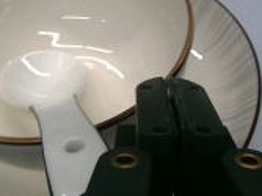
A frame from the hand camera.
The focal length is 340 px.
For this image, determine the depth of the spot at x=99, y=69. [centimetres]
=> Looks like 20.1cm.
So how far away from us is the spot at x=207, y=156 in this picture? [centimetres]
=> The camera is 7.7cm from the spot at x=207, y=156.
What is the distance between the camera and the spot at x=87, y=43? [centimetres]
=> It's 20.6cm away.
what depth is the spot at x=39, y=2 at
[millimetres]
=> It's about 208mm away.
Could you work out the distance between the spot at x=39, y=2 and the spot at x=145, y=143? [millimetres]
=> 157mm
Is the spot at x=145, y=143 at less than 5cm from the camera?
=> Nope.
